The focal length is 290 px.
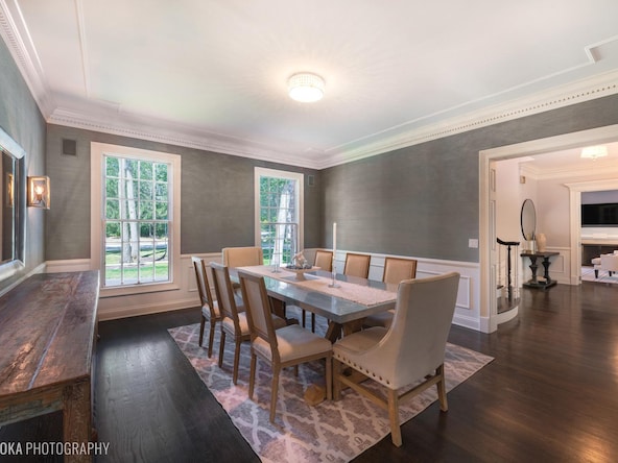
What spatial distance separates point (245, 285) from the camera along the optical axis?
84.7 inches

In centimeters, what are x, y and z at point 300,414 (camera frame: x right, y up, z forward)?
(-6, -127, 200)

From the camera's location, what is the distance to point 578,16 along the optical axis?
197 centimetres

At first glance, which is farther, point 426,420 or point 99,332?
point 99,332

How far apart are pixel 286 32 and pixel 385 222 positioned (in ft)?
10.6

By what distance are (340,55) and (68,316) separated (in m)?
2.71

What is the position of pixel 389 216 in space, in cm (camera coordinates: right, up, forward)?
(134, 25, 471)

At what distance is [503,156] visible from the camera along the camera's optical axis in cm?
340

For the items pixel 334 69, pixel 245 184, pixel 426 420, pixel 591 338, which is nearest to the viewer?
pixel 426 420

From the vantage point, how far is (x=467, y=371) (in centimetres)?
257

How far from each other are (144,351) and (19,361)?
2.16 meters

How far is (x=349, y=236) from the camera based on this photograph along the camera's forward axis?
5.49 metres

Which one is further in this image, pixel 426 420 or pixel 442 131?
pixel 442 131

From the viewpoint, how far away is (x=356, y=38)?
227 cm

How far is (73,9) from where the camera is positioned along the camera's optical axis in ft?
6.78

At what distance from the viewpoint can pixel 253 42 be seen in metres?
2.33

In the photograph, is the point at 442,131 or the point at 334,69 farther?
the point at 442,131

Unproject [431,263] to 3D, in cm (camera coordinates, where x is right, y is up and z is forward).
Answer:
(177, -46, 409)

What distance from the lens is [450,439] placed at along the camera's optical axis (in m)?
1.75

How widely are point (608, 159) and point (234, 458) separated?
327 inches

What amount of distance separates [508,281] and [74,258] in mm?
6321

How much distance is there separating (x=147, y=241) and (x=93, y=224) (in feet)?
2.28

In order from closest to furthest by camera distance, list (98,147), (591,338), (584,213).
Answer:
(591,338), (98,147), (584,213)
